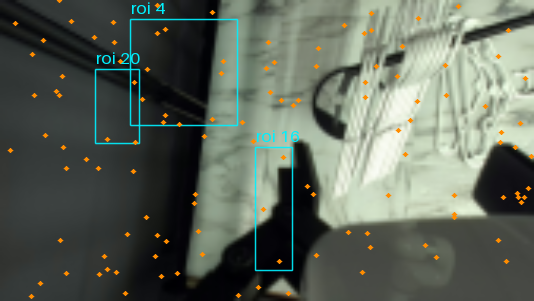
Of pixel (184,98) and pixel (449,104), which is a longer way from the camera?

pixel (184,98)

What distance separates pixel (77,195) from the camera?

518 mm

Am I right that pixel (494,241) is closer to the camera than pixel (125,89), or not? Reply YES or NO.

YES

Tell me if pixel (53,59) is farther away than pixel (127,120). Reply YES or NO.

NO

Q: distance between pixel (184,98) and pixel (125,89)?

211 mm

